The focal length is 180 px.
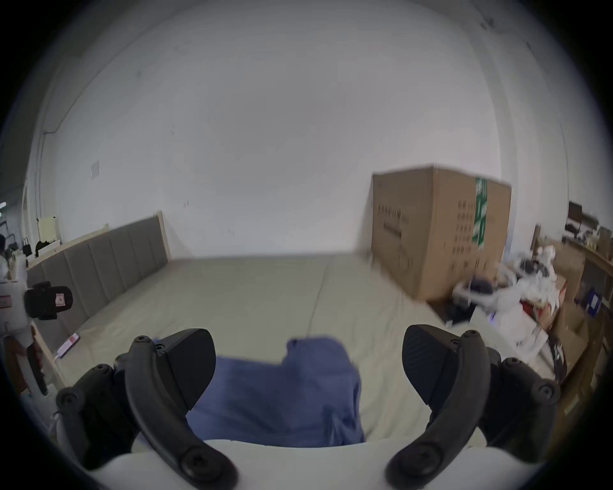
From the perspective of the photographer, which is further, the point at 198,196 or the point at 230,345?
the point at 198,196

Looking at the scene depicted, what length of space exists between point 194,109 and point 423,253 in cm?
156.5

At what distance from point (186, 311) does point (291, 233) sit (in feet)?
2.49

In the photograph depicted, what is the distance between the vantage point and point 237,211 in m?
1.10

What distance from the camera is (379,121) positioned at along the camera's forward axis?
912 mm

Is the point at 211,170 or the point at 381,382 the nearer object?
the point at 381,382

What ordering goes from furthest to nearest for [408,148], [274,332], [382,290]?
[408,148] > [382,290] > [274,332]

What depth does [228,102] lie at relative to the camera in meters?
0.87

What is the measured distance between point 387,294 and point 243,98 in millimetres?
1368

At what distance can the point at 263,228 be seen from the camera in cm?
114.1

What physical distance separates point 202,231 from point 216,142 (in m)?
0.61

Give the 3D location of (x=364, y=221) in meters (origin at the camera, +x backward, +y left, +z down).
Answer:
(-1.128, -0.374, -0.154)

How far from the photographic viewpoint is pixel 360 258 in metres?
1.05

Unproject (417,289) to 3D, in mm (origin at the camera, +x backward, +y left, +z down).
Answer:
(-594, -424, 169)

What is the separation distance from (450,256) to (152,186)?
1.86m

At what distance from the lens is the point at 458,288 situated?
51.7 centimetres

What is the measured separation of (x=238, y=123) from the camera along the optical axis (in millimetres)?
927

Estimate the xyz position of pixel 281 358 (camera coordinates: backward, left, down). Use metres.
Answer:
(-0.418, 0.065, 0.297)

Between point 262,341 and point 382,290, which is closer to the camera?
point 262,341

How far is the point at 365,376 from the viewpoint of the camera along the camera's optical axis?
1.137 feet

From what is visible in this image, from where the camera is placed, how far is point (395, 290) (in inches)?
27.59

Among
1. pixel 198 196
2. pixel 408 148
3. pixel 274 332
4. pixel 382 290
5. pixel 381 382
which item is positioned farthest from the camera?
pixel 198 196

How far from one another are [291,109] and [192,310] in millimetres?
1183
